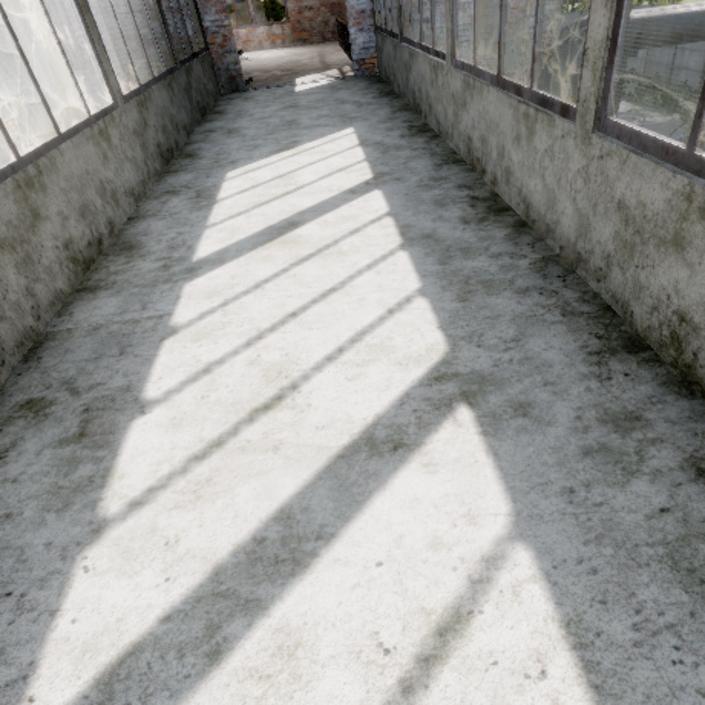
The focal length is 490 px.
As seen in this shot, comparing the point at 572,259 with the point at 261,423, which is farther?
the point at 572,259

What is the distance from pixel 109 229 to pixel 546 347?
390 centimetres

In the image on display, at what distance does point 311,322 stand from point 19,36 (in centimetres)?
4357

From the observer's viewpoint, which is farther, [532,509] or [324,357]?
[324,357]

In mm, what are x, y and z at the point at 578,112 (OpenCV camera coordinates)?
(1299, -1363, 2779)

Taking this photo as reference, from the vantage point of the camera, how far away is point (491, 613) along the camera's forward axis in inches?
56.7

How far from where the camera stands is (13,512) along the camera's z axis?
2.09 metres

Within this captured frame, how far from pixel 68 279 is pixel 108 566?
8.56 ft

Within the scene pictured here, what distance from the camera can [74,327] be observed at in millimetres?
3329

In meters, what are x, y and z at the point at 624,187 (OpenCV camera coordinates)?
(1.38, -0.83, 2.42)

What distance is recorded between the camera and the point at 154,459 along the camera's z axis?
2.22 m

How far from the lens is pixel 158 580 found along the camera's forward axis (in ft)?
5.66

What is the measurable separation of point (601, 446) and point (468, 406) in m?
0.58

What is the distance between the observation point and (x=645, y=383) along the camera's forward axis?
2.15 metres

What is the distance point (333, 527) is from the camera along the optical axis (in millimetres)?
1785

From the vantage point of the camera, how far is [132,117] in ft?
18.5

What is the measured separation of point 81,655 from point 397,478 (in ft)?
3.85

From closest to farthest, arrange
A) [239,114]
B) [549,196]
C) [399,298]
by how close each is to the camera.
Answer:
[399,298] → [549,196] → [239,114]

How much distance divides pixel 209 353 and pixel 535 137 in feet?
8.62

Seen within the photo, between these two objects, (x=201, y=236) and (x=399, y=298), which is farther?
(x=201, y=236)

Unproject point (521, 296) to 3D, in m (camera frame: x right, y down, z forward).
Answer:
(1.03, -0.33, 2.91)

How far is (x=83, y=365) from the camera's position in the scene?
2.94m

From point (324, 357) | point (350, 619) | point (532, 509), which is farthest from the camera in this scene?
point (324, 357)
